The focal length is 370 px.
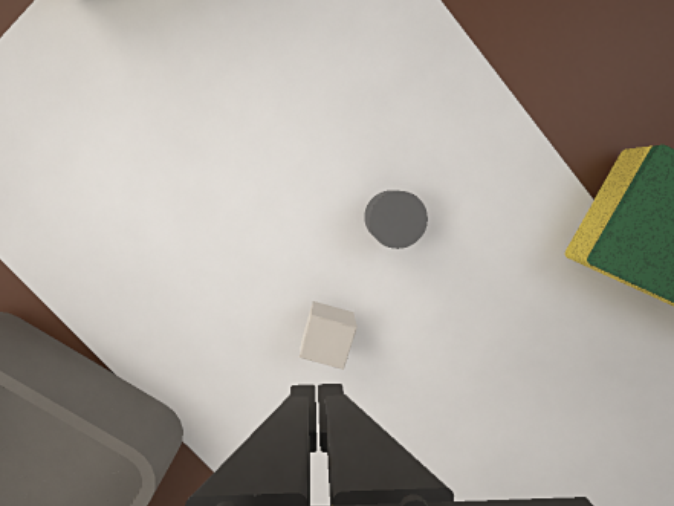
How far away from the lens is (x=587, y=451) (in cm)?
26.6

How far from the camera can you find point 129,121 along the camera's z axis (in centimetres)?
21.5

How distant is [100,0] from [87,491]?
0.324 m

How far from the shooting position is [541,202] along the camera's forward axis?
234mm

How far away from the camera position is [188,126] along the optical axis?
217 millimetres

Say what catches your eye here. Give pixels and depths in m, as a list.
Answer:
- cylinder [396, 219]: 0.206 m
- tray [25, 450]: 0.249 m
- sponge [650, 227]: 0.211 m
- cube [327, 335]: 0.215 m

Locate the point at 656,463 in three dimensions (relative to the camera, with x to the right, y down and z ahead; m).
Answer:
(0.218, 0.144, 0.269)

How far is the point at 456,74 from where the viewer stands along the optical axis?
21.8 centimetres

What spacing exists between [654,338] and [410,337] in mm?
157

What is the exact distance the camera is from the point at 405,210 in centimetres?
20.6

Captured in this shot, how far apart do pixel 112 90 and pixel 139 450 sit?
0.700 ft

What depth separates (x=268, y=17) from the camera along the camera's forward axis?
20.8 centimetres

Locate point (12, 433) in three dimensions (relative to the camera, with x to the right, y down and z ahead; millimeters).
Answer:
(-227, 126, 246)

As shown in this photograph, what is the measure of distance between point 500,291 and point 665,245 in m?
0.086

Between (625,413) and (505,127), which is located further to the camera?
(625,413)

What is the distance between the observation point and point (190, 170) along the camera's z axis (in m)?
0.222
